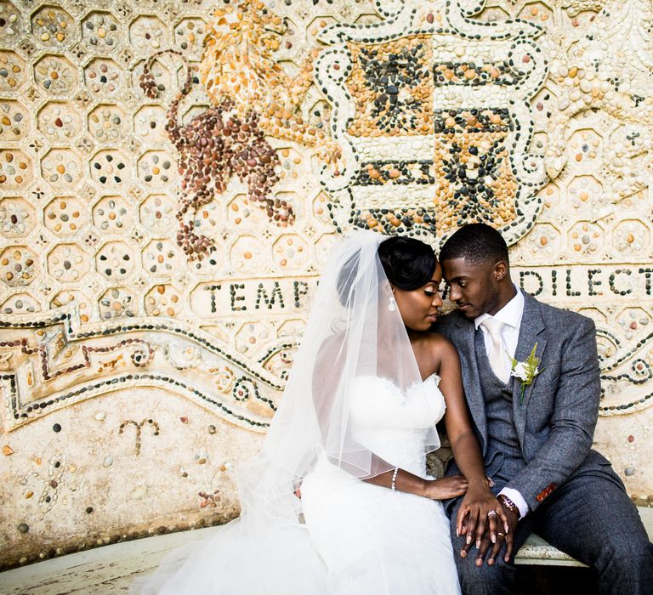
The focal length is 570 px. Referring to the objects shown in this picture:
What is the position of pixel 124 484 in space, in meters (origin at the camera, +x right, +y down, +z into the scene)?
(-1.19, 1.10, 3.39)

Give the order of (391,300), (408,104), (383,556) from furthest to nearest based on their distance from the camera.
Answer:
(408,104), (391,300), (383,556)

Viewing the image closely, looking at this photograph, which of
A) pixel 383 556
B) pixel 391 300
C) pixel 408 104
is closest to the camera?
pixel 383 556

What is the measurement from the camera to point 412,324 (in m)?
2.88

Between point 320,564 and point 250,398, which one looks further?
point 250,398

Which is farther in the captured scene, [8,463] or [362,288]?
[8,463]

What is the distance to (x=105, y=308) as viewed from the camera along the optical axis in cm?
340

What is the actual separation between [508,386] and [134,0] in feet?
9.80

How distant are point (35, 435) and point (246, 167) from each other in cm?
198

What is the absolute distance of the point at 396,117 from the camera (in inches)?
131

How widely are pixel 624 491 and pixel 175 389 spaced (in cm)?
243

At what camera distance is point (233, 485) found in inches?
135

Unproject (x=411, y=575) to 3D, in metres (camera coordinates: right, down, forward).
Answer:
(0.34, 1.12, 2.30)

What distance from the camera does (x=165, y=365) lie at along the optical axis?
11.2ft

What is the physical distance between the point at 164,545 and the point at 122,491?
0.41m

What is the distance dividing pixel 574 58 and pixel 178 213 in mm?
2454

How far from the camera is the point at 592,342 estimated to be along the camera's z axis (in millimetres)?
2828

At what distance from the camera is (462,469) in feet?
8.97

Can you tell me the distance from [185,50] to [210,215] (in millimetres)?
961

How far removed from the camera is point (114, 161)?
338cm

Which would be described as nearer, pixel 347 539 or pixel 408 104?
pixel 347 539

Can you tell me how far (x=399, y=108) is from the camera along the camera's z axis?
3334mm

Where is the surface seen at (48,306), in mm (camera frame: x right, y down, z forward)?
(-1625, 52, 3344)
